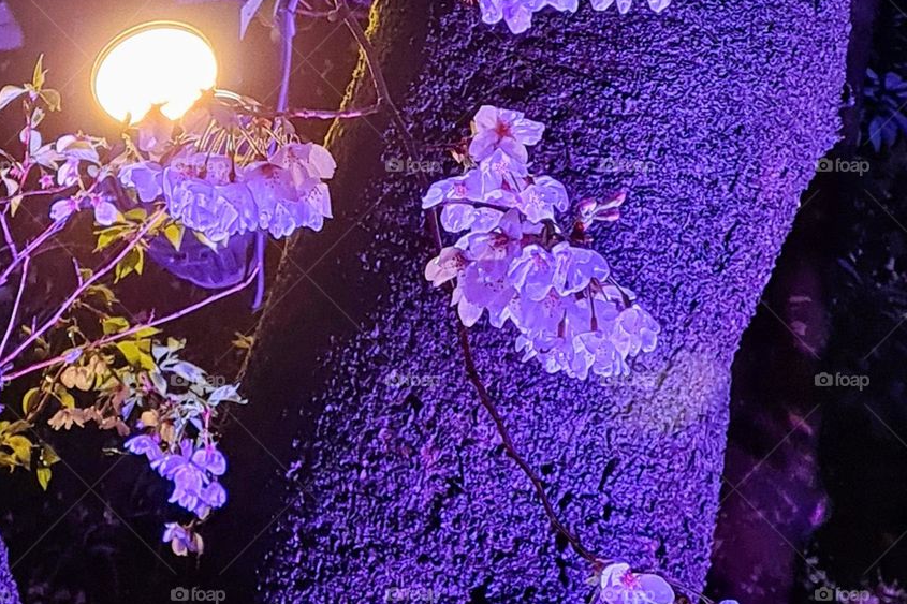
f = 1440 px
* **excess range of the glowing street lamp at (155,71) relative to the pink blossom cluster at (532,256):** 686 millimetres
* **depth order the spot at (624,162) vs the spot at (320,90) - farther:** the spot at (320,90)
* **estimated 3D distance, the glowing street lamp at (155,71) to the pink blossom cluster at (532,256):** 763 millimetres
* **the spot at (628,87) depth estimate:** 622 millimetres
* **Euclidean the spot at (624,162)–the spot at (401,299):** 112 millimetres
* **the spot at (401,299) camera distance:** 625 millimetres
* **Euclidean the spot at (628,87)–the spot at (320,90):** 1155 millimetres
